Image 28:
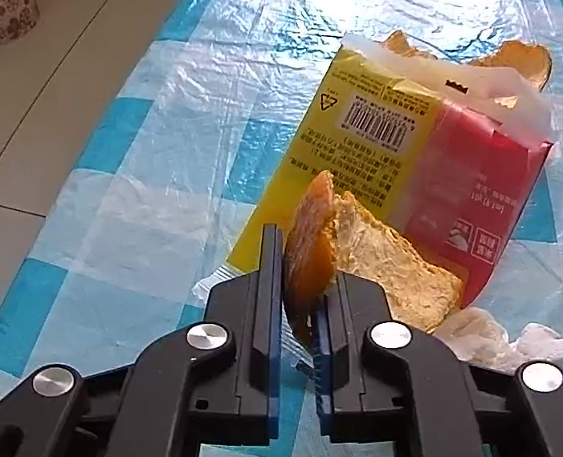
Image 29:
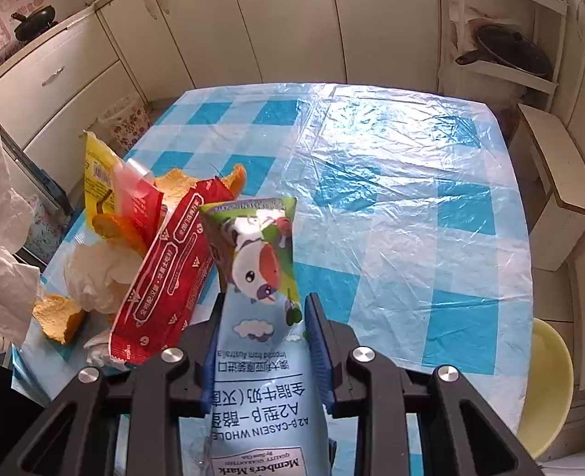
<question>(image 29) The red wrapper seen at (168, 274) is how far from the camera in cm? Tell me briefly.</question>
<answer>Looks like 17 centimetres.</answer>
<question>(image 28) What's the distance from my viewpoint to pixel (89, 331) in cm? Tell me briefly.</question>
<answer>Depth: 20 centimetres.</answer>
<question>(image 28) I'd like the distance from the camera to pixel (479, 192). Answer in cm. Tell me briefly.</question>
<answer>It's 18 centimetres away.</answer>
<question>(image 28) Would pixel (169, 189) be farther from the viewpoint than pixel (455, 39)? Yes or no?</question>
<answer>no</answer>
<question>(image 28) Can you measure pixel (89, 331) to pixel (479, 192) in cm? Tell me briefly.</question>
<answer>It's about 17 centimetres.</answer>
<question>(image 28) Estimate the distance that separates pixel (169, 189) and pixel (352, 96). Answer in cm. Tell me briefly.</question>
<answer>It's about 10 centimetres.</answer>
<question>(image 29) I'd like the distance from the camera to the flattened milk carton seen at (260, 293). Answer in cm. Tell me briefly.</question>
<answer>It's about 9 centimetres away.</answer>
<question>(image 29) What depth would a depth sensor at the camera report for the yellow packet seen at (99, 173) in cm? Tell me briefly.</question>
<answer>Its depth is about 19 centimetres.</answer>
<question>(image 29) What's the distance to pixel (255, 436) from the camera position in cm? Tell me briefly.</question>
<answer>I'd say 7 centimetres.</answer>
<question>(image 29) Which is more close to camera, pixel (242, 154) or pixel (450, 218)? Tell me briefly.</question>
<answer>The nearer one is pixel (450, 218).</answer>
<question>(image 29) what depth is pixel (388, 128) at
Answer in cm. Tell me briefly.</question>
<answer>Looks like 29 centimetres.</answer>
